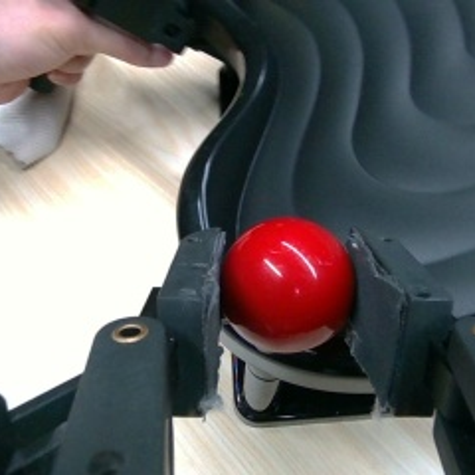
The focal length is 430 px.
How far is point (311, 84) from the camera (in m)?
0.196
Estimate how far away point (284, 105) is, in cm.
19.4
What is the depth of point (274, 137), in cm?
18.8
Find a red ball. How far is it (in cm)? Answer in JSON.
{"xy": [287, 272], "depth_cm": 9.1}
